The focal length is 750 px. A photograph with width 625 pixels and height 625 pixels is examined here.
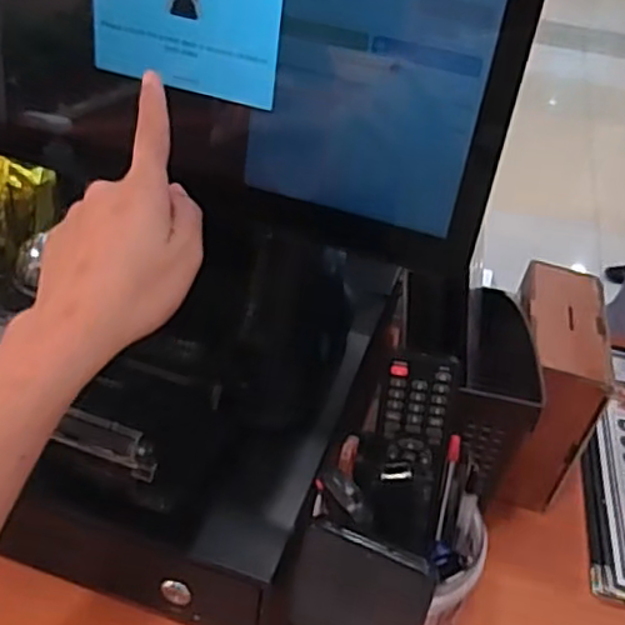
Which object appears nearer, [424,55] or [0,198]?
[424,55]

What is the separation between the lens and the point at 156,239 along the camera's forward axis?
35.4 centimetres

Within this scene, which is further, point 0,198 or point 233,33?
point 0,198

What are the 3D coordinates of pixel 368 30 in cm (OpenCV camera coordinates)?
(2.9, -14.8, 38.6)

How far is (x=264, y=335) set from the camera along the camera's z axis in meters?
0.525

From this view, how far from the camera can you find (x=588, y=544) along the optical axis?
0.627m

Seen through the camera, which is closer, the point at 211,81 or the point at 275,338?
the point at 211,81

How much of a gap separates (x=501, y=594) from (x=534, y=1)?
16.91 inches

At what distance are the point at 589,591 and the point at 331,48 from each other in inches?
18.10

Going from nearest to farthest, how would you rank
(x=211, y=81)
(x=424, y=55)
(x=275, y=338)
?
(x=424, y=55) → (x=211, y=81) → (x=275, y=338)

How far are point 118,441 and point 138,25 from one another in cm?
23.8

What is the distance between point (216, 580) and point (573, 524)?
12.41 inches

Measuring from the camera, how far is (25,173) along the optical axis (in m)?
0.685

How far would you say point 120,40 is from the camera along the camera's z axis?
431 mm

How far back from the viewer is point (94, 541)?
54.4cm

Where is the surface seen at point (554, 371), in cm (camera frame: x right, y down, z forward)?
(18.6, 4.5, 57.7)

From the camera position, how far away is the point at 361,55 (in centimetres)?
39.5

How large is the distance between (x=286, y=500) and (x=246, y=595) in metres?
0.070

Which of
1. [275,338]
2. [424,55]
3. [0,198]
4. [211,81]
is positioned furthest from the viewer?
[0,198]

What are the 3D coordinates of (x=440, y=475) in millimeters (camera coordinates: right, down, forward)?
(89, 113, 526)

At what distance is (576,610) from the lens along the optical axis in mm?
580

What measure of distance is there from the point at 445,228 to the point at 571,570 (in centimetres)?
33.7

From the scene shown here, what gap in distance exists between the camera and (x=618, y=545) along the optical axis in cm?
62.7
